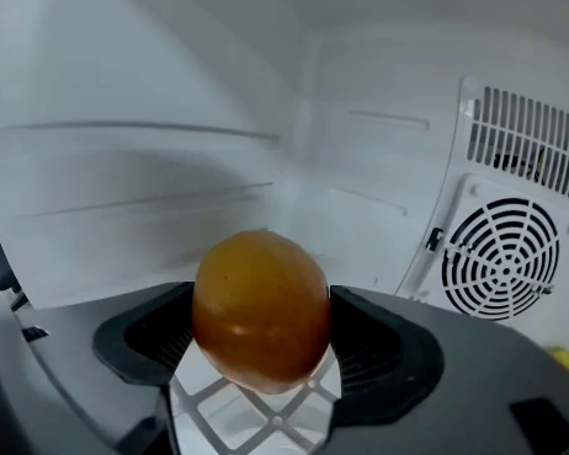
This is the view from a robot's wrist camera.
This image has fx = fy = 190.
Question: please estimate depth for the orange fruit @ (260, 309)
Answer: Around 2.6 inches.

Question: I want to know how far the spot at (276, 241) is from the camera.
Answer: 3.2 inches or so.

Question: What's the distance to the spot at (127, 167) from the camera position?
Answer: Around 2.7 inches.

